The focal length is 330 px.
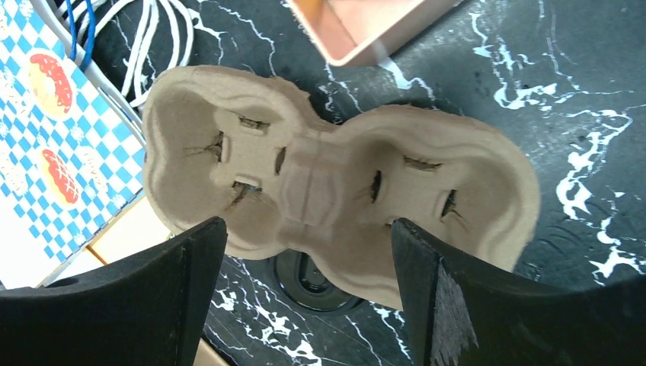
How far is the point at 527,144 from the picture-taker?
197 millimetres

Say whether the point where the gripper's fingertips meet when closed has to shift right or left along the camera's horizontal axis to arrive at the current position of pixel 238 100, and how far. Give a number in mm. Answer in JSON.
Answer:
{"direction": "left", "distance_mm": 36}

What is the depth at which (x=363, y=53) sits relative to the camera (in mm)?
137

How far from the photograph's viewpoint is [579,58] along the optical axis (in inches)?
6.99

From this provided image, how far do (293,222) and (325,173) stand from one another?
0.132 ft

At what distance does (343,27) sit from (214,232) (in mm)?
144

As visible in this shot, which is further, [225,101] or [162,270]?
[225,101]

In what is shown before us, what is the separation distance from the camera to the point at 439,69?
198 millimetres

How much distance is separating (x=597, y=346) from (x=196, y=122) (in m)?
0.210

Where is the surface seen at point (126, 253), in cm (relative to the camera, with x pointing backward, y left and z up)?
(-31.8, 19.2, -6.5)

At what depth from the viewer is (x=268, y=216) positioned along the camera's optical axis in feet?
0.704

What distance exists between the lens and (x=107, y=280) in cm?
7.6

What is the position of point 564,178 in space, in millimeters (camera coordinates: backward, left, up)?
(-198, -146, 5)

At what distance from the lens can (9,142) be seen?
0.288 meters

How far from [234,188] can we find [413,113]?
0.137 metres

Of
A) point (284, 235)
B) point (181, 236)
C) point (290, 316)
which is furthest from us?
point (290, 316)

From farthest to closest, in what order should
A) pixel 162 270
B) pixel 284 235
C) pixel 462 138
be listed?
pixel 284 235
pixel 462 138
pixel 162 270

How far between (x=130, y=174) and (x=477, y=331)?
254 mm

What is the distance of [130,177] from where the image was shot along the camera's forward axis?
0.248 meters

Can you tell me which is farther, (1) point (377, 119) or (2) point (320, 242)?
(2) point (320, 242)

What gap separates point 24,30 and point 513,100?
33.6 cm

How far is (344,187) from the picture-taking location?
0.570 ft

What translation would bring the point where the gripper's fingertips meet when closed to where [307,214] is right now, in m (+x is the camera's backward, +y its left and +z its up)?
(-0.030, 0.001, 0.002)

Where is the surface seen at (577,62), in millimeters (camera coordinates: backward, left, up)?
(-178, -138, 67)

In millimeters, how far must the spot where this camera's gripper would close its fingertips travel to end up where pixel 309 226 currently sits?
41

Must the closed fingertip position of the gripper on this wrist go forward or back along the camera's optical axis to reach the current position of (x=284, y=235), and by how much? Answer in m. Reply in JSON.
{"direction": "forward", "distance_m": 0.044}
